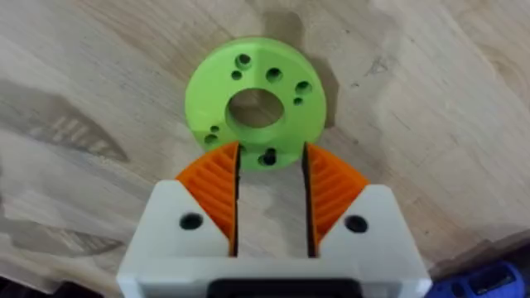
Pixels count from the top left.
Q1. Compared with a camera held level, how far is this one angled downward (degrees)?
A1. 56

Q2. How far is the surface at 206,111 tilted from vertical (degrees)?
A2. 87

